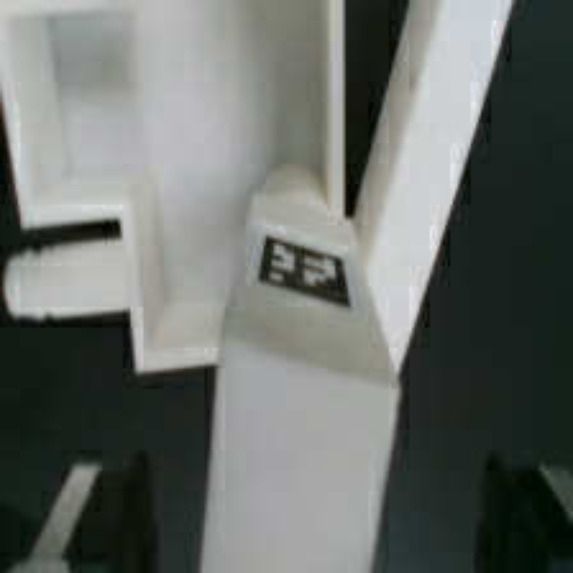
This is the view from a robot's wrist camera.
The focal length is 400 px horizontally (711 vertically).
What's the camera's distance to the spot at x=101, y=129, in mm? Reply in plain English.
Along the camera's viewing axis, the spot at x=101, y=129 is 147 mm out.

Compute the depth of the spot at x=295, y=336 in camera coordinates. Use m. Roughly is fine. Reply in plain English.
From the lens, the spot at x=295, y=336 is about 0.07 m away.

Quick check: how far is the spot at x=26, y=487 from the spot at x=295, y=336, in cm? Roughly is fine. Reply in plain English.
A string stretched from the spot at x=26, y=487 to the spot at x=295, y=336 would measure 16 cm.

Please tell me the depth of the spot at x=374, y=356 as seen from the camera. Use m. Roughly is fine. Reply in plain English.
The depth of the spot at x=374, y=356 is 0.07 m.

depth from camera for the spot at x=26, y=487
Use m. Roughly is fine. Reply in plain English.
Looking through the camera, the spot at x=26, y=487 is about 0.18 m away.

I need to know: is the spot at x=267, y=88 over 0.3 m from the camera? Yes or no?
no

